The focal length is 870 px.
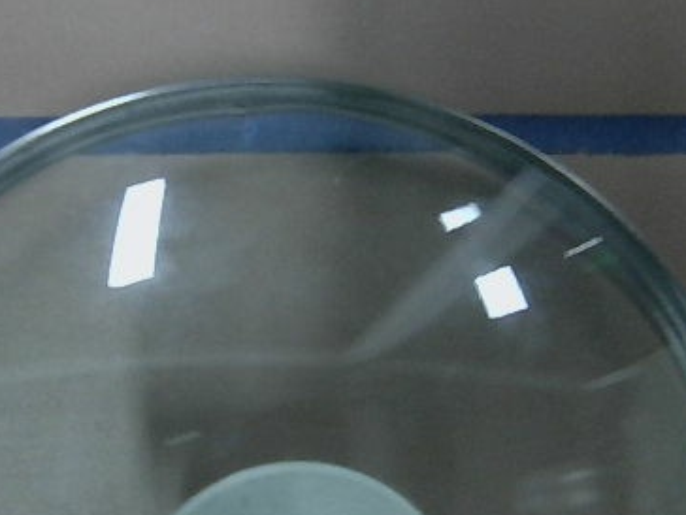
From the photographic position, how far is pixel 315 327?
0.218m

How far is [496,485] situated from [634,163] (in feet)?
0.293

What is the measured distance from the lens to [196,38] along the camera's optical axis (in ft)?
0.719

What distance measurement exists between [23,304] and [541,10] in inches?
5.87

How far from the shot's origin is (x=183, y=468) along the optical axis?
8.37 inches

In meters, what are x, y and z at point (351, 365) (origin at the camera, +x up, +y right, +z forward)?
(-0.027, 0.002, 0.219)

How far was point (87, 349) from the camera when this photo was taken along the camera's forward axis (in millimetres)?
211

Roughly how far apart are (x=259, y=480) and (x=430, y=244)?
8.0cm

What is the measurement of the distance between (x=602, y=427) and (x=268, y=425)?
3.37 inches

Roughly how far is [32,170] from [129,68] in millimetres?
35

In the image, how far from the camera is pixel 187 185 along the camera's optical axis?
0.708 feet

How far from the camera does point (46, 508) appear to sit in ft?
0.682

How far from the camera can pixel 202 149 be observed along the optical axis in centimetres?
21.7

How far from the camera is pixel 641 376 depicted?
0.749 feet

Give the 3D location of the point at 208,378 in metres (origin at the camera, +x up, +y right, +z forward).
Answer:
(-0.030, -0.034, 0.214)

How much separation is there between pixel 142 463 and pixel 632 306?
130 mm

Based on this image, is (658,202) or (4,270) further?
(658,202)

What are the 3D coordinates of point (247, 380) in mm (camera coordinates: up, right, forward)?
(-31, -24, 215)

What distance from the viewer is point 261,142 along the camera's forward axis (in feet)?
0.717
